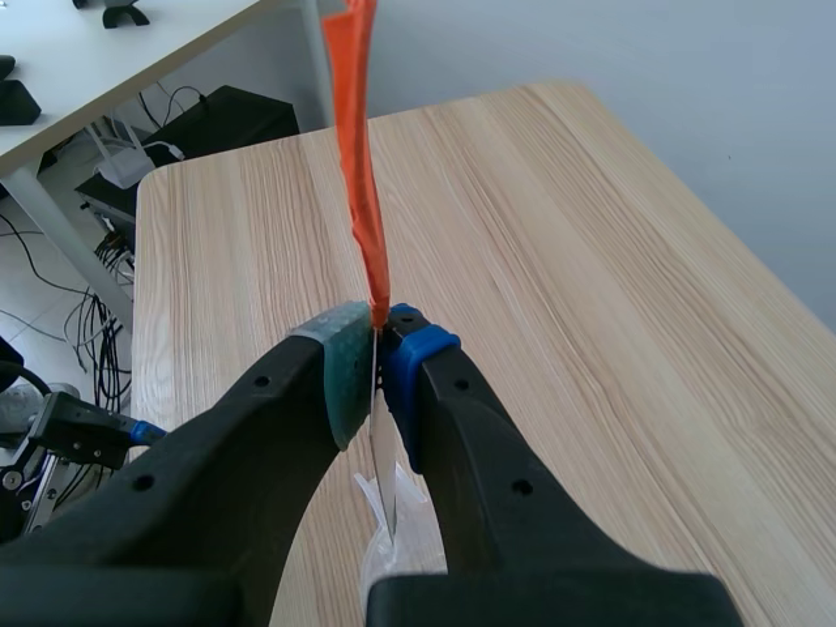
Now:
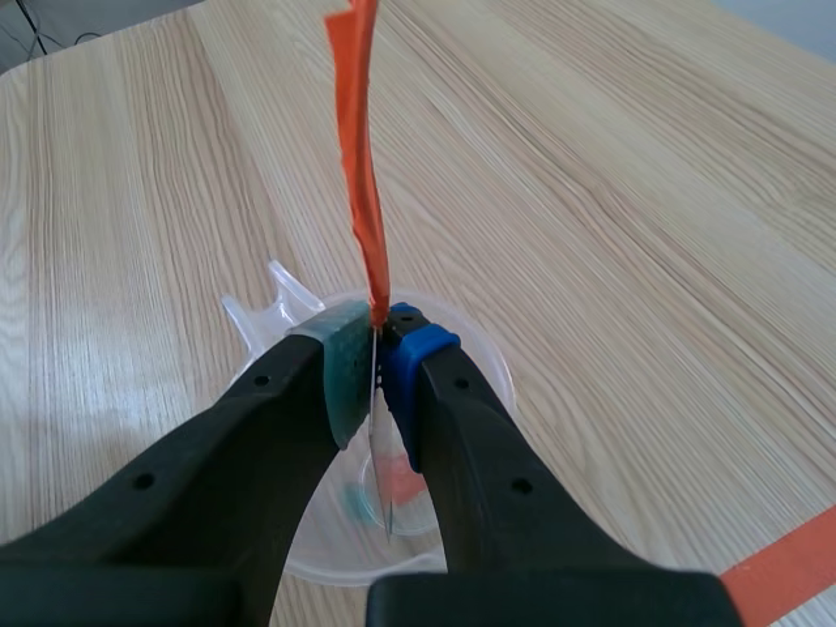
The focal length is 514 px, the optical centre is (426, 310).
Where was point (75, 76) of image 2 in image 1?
[205, 187]
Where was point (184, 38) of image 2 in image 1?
[297, 167]
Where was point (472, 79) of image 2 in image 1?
[527, 260]
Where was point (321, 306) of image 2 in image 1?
hidden
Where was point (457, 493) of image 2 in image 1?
on the gripper
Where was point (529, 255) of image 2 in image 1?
[552, 437]
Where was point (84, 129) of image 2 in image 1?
[213, 245]
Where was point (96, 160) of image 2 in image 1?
[222, 277]
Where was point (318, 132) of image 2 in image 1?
[401, 289]
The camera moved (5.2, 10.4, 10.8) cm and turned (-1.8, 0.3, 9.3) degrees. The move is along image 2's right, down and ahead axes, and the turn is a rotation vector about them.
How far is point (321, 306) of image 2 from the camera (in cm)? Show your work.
In image 1: hidden, so can't triangulate
Depth by eye ≈ 29.6 cm
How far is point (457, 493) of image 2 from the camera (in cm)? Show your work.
In image 1: it moves with the camera, so can't triangulate
Depth by eye ≈ 7.5 cm
